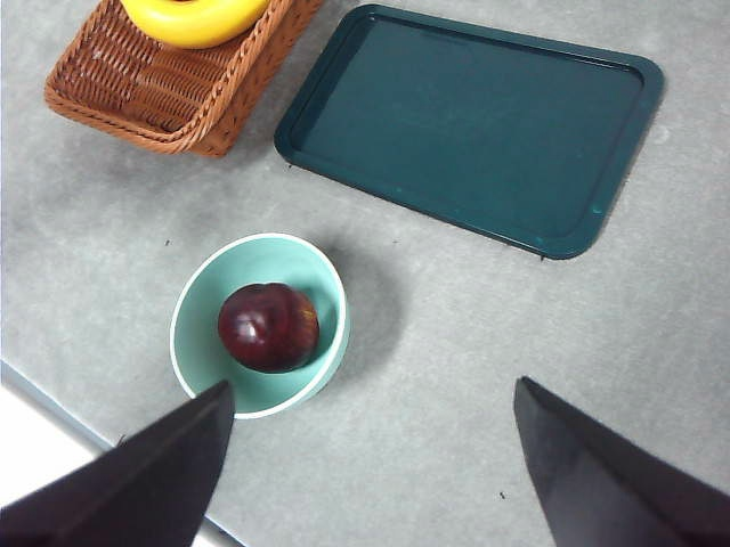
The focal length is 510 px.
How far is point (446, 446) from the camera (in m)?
0.319
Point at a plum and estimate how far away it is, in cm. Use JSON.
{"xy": [268, 326], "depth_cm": 31.7}
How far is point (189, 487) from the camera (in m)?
0.099
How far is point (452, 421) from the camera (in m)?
0.323
